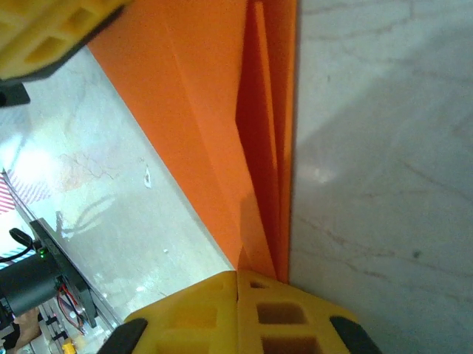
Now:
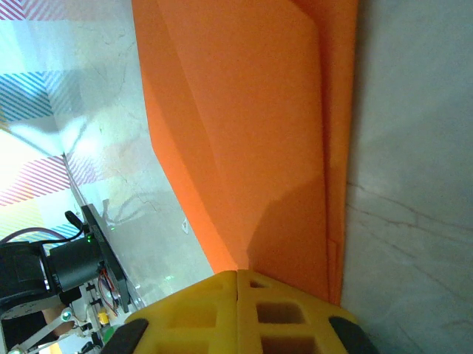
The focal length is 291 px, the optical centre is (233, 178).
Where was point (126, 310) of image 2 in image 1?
[93, 325]
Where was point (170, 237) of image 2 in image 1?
[132, 205]
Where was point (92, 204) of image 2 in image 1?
[42, 218]
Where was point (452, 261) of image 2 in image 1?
[459, 38]
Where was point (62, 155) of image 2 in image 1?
[2, 172]
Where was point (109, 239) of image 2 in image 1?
[66, 250]
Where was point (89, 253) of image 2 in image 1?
[43, 269]
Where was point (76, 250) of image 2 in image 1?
[27, 269]
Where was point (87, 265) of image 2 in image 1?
[42, 283]
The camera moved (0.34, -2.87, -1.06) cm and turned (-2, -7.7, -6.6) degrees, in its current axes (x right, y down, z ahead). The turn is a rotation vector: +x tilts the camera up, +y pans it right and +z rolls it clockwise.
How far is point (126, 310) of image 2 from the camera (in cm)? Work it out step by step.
In image 1: (93, 325)
Lens distortion: small
Without the rotation = (93, 325) rotated by (2, 7.7, 6.6) degrees = (126, 291)
Shift in y = 291 − 310 = -19 px
Pixels from centre = 291 − 178 = 113 px
Depth = (focal length × move down − pixels from centre × move ahead) / shift = (291 × (-2.87) − 113 × (-1.06)) / (-19) = (-835.17 − (-119.78)) / (-19) = -715.39 / (-19) = 37.7 cm
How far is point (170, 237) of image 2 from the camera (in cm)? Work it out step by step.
In image 1: (132, 205)
Lens distortion: small
Without the rotation = (132, 205) rotated by (2, 7.7, 6.6) degrees = (172, 185)
Shift in y = 185 − 237 = -52 px
Pixels from centre = 185 − 178 = 7 px
Depth = (focal length × move down − pixels from centre × move ahead) / shift = (291 × (-2.87) − 7 × (-1.06)) / (-52) = (-835.17 − (-7.42)) / (-52) = -827.75 / (-52) = 15.9 cm
